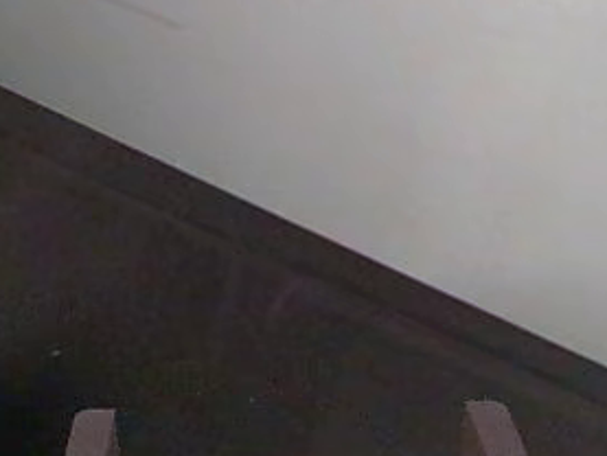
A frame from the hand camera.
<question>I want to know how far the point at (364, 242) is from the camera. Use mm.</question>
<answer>That's 765 mm.</answer>
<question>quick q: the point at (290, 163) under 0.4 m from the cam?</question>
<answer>No</answer>
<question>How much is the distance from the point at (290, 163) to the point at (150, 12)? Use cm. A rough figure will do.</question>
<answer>roughly 18 cm</answer>
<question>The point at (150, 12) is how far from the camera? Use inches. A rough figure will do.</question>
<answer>About 28 in from the camera.</answer>
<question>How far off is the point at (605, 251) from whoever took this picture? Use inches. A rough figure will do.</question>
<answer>Close to 28 in.</answer>
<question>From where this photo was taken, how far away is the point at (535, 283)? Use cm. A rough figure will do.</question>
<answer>Looks like 74 cm.</answer>
